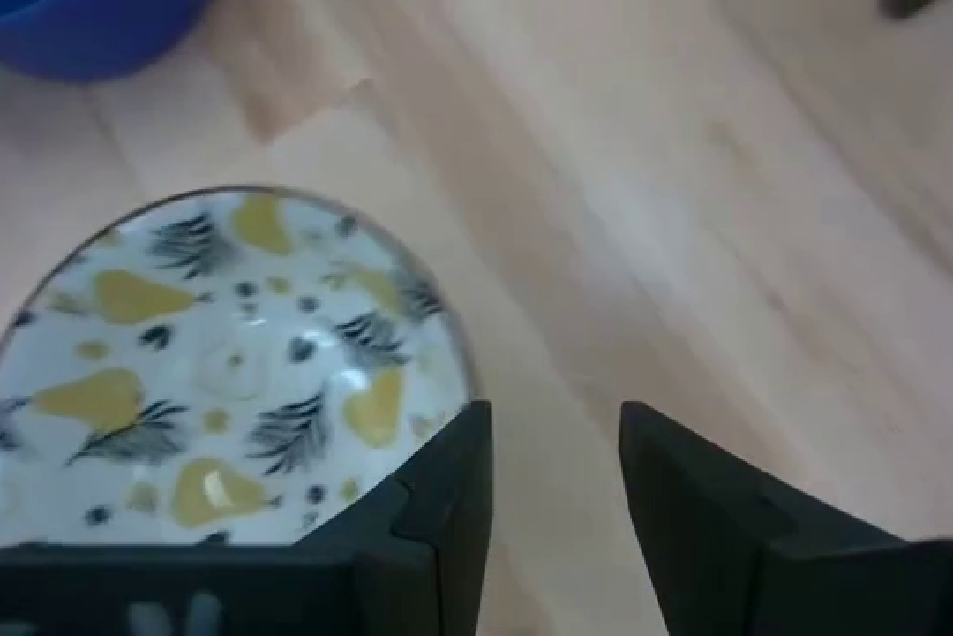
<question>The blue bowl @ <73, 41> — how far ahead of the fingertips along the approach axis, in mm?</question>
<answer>99 millimeters.</answer>
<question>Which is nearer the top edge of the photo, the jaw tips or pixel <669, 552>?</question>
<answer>The jaw tips.</answer>
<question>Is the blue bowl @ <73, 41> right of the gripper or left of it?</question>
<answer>Left.</answer>
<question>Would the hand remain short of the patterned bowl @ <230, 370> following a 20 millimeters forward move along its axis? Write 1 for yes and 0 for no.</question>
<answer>1</answer>
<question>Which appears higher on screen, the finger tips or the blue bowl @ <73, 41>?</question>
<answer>The blue bowl @ <73, 41>.</answer>
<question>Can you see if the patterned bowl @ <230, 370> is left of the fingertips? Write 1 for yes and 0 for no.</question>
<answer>1</answer>
